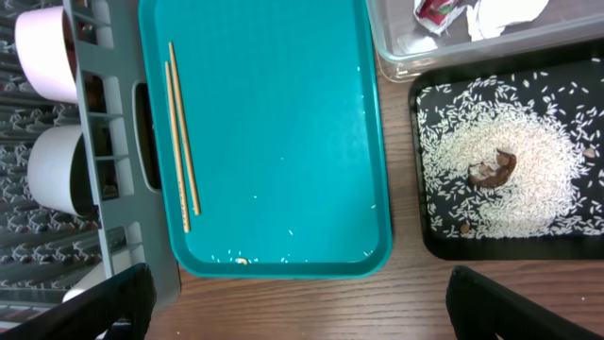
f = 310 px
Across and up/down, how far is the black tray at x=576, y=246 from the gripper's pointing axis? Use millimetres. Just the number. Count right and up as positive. [266, -118]
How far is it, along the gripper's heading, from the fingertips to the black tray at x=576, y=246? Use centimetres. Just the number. 16.6
